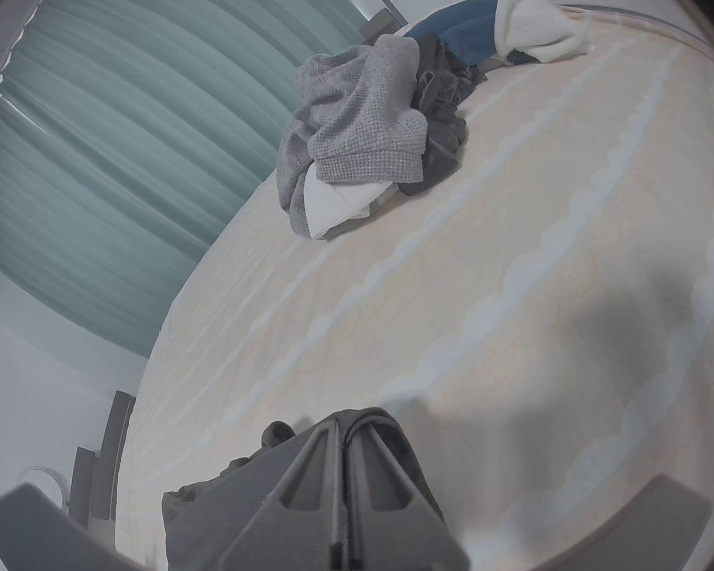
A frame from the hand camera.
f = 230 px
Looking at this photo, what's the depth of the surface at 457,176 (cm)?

Approximately 16.0cm.

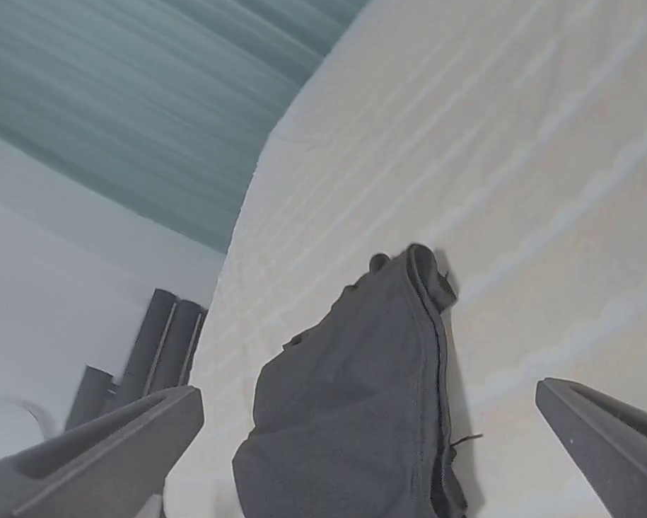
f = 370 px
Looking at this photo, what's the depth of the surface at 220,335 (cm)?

Approximately 79.0cm.

